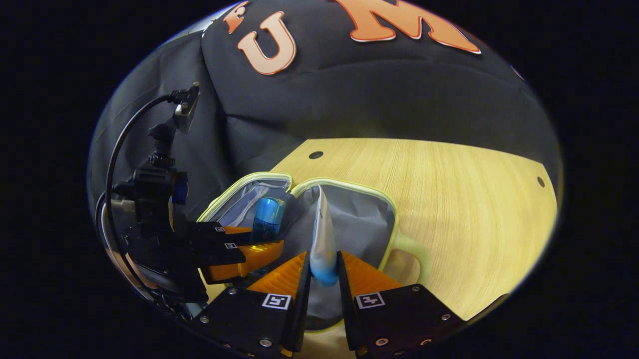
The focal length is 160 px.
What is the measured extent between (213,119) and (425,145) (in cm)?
88.8

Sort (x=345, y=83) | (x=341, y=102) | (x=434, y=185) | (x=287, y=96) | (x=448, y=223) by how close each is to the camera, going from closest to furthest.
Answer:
(x=448, y=223) < (x=434, y=185) < (x=345, y=83) < (x=341, y=102) < (x=287, y=96)

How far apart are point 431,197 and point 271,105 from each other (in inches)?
24.27

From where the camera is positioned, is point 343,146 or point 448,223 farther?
point 343,146

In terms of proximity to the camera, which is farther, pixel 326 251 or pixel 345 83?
pixel 345 83

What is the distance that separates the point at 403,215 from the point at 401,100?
1.095ft

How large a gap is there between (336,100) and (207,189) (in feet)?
2.311

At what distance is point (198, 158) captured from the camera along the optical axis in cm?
56.7

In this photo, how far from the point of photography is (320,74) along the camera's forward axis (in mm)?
362

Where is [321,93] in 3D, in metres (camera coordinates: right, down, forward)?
(-0.003, -0.320, 0.423)

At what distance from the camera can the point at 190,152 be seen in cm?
52.6

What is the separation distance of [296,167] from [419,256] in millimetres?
440

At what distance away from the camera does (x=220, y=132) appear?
2.099 ft

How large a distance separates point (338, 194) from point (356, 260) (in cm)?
19.3

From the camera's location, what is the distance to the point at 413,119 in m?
0.368

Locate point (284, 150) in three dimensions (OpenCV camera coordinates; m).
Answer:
(-0.167, -0.177, 0.688)

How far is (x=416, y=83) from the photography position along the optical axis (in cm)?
27.0

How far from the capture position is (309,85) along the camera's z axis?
406 mm

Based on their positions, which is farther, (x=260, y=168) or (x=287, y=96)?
(x=260, y=168)

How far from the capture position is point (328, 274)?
11.2 cm

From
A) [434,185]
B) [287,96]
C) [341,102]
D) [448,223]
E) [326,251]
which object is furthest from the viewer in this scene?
[287,96]

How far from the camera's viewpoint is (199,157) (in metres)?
0.574

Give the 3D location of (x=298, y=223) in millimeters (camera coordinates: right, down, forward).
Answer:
(-47, 86, 305)
